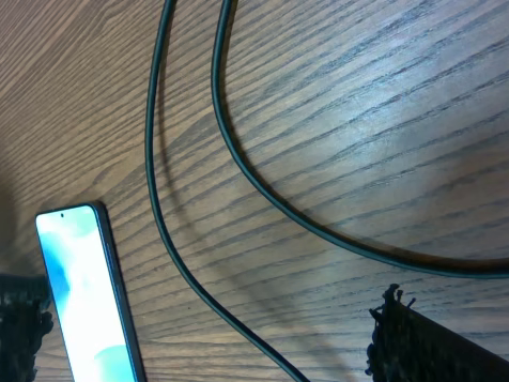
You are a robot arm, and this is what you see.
The phone at <75, 233> is positioned to the gripper's left.
Looking down the gripper's axis, the fingertips are behind the phone at <75, 233> by 13.9 cm.
